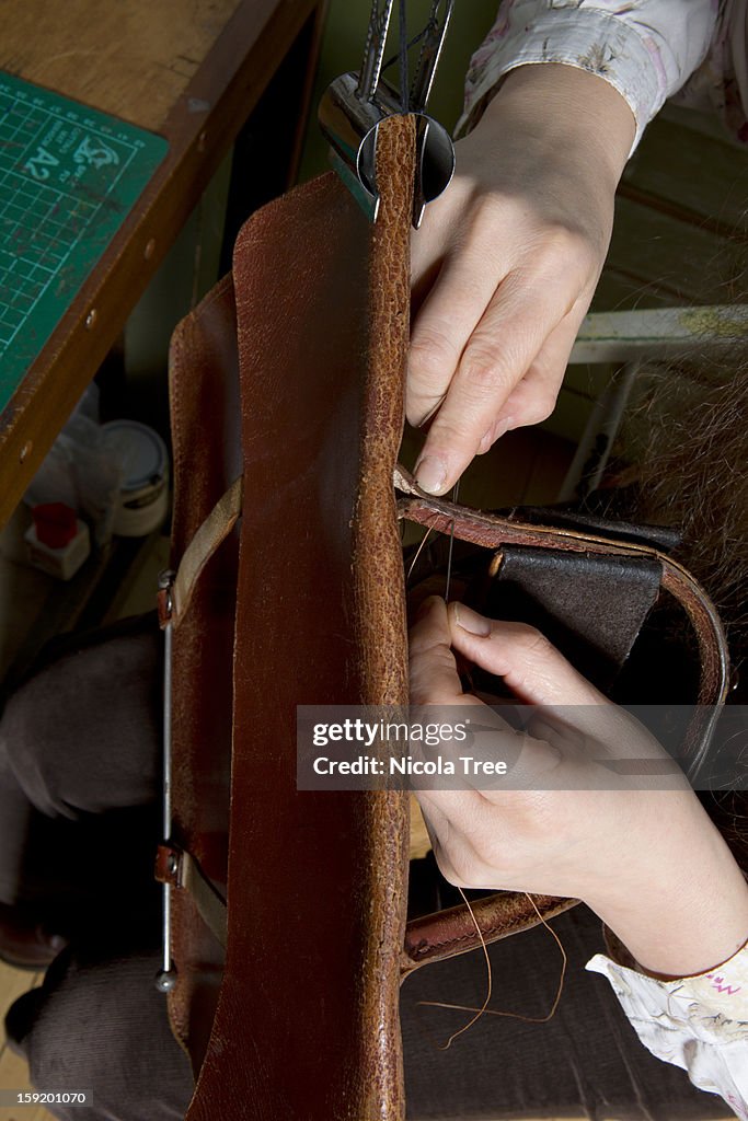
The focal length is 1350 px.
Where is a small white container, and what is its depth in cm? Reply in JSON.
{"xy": [138, 476], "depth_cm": 99.7}
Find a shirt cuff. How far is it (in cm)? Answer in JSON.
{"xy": [576, 50], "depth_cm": 57.5}
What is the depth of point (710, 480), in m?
0.544
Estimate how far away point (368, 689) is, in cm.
41.4
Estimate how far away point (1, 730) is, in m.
0.693
